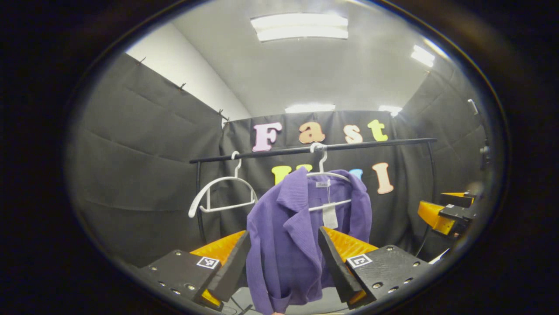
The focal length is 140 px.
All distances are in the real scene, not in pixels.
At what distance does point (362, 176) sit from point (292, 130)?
0.764m

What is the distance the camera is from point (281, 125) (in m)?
1.311

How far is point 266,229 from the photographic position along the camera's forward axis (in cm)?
25.0

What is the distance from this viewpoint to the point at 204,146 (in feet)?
3.741

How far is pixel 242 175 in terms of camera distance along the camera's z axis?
3.905ft

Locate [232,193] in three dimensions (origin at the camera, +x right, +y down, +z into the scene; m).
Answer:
(-0.392, 0.316, 1.098)

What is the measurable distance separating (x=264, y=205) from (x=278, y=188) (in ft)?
0.169

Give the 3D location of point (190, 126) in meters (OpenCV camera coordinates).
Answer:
(-0.775, -0.335, 1.013)

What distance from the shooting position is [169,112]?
797 millimetres

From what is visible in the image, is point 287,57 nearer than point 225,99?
Yes

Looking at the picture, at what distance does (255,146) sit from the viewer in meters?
1.279

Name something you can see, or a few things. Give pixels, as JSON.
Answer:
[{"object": "purple jacket", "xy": [288, 236]}, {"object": "empty hanger", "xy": [220, 193]}]

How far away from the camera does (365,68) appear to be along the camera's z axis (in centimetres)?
157.8

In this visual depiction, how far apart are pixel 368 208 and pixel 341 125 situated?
1000mm

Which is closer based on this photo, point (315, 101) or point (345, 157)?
point (345, 157)

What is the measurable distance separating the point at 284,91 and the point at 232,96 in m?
1.057

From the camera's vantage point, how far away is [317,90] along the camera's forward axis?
94.74 inches

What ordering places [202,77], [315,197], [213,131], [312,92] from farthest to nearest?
[312,92] > [202,77] > [213,131] > [315,197]
